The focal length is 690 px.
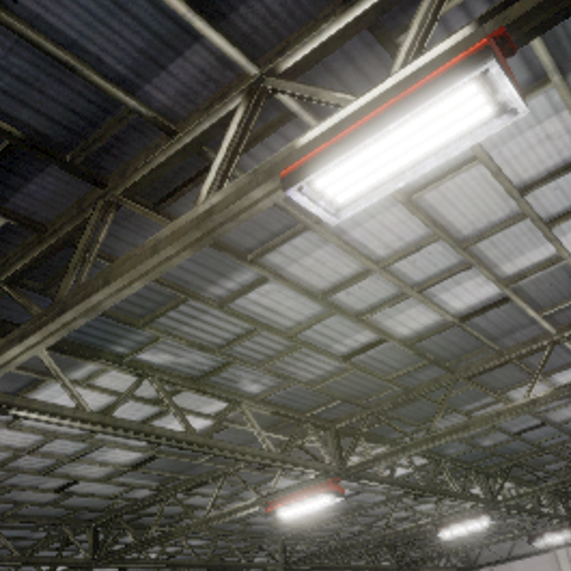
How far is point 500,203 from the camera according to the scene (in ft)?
26.5

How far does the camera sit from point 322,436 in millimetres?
14356

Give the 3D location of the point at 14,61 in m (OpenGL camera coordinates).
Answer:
(-2.02, 1.63, -5.62)

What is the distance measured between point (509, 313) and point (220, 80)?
21.2ft

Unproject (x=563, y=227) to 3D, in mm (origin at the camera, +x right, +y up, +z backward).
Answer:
(3544, 690, -8699)

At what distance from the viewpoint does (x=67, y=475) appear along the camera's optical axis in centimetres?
1397

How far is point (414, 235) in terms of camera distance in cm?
839

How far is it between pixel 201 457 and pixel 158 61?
10.1m

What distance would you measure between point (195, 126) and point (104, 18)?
1.10 metres

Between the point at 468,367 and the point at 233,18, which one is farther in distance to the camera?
the point at 468,367

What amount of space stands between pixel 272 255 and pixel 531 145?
10.2 feet

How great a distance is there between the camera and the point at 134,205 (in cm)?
648

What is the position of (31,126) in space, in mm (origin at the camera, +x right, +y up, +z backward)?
(-2108, 1280, -6171)

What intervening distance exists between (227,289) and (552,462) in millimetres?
14845

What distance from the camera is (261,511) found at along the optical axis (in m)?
19.4

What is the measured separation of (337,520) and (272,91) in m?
18.1

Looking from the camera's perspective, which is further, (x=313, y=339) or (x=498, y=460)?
(x=498, y=460)

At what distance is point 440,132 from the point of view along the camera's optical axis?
4.72 meters

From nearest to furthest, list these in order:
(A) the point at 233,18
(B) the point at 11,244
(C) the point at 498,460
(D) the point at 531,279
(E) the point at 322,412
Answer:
(A) the point at 233,18 → (B) the point at 11,244 → (D) the point at 531,279 → (E) the point at 322,412 → (C) the point at 498,460

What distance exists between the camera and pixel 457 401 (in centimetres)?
1380

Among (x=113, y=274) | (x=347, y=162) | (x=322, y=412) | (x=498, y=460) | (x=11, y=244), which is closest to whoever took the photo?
(x=347, y=162)

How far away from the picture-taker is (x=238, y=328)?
9.73 m

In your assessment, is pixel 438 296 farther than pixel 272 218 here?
Yes
